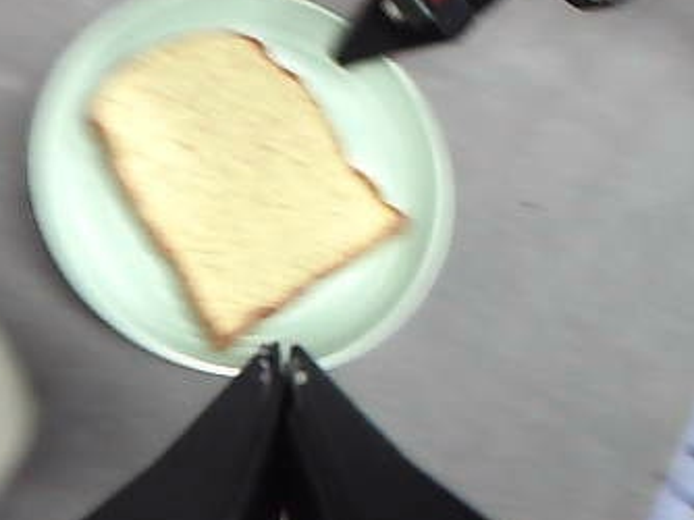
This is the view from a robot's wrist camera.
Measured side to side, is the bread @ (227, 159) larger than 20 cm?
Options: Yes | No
No
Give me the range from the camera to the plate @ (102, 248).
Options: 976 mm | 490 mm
490 mm
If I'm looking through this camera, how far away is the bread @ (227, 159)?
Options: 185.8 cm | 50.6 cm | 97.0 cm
50.6 cm
